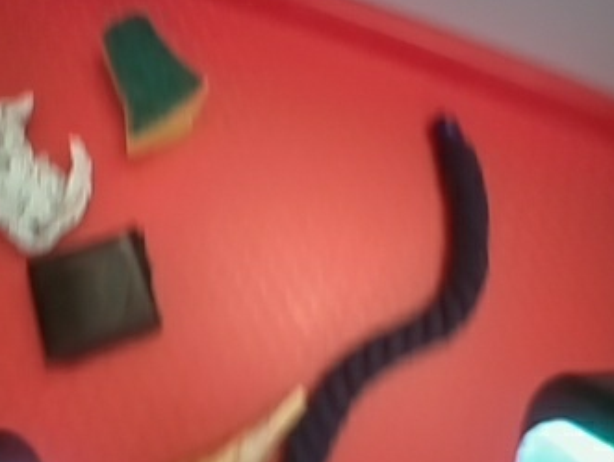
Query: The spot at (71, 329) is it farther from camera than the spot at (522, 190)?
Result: no
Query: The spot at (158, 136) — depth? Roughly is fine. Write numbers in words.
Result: two hundred sixty-seven millimetres
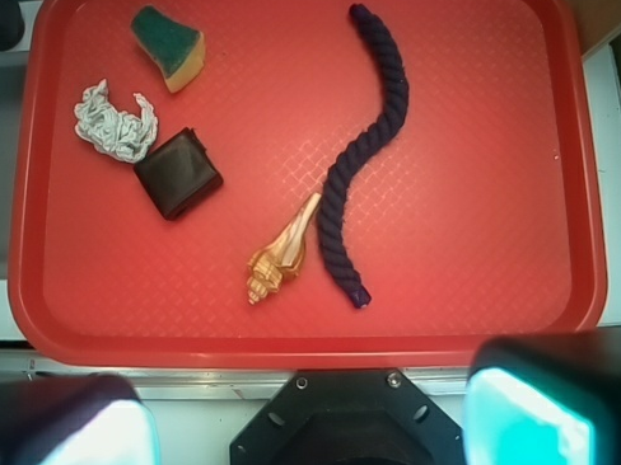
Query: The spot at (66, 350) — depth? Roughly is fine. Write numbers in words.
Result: two hundred seventy-four millimetres
